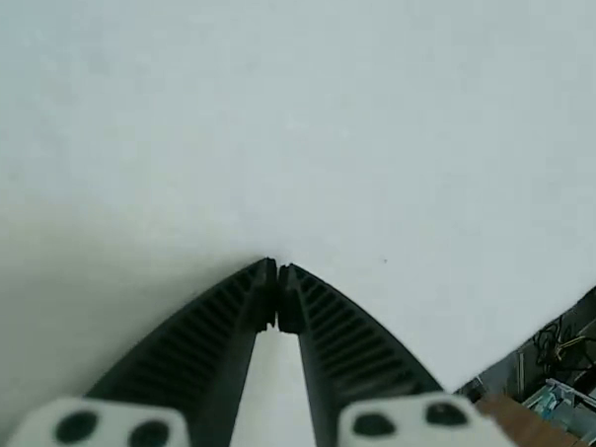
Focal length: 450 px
Prompt: Please tell me whether point (129, 241) or point (302, 206) is farther from the camera.
Response: Point (302, 206) is the farther one.

Prompt: What depth does the camera see point (476, 301) at (m)?
Response: Depth: 0.186 m.

Prompt: I want to know how far point (333, 9) is from the camera. (Unit: m)
Response: Looks like 0.122 m.

Prompt: Now find how far point (404, 367) is from point (476, 301). (Unit: m)
Response: About 0.108 m, straight-line.

Prompt: Which object has the greater depth, point (249, 220) or point (404, 367)?
Response: Point (249, 220), by depth.

Prompt: Tell me how far into the scene point (508, 214) sits, measured from the camera. (Unit: m)
Response: 0.184 m or so.

